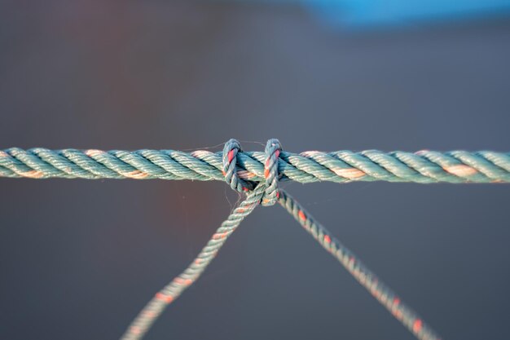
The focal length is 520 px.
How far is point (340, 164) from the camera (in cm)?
21.5
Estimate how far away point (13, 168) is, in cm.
23.4
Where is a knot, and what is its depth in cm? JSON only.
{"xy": [268, 170], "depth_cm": 21.3}
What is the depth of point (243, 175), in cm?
22.0
